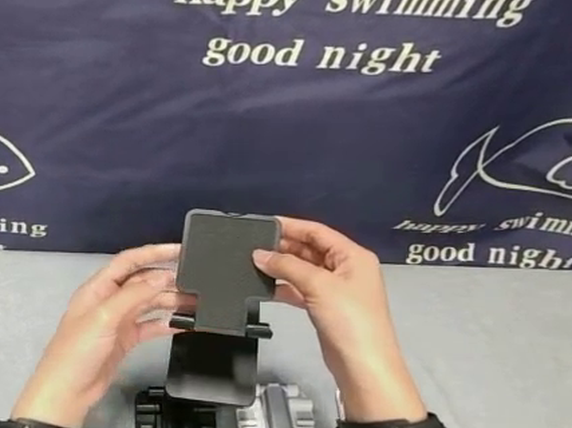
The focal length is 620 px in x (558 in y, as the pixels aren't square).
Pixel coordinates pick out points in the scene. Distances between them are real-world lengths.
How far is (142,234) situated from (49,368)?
0.287 meters

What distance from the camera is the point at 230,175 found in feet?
1.979

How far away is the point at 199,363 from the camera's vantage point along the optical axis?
49.4 centimetres

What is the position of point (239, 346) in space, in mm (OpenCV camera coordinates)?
(-37, 119, 508)

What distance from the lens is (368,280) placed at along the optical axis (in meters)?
0.421

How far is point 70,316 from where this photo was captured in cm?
39.3

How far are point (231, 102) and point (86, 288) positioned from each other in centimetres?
22.4

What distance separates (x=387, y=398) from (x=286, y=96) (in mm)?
287

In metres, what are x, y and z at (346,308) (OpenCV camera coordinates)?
(0.036, 0.065, 0.401)

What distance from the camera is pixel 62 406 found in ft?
1.234

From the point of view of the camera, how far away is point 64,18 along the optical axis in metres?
0.467

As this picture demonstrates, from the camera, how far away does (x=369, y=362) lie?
0.388 m

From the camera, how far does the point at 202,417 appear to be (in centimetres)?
52.5

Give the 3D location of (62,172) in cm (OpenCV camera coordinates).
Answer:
(-21.3, -4.6, 57.6)

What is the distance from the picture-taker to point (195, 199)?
62.3cm
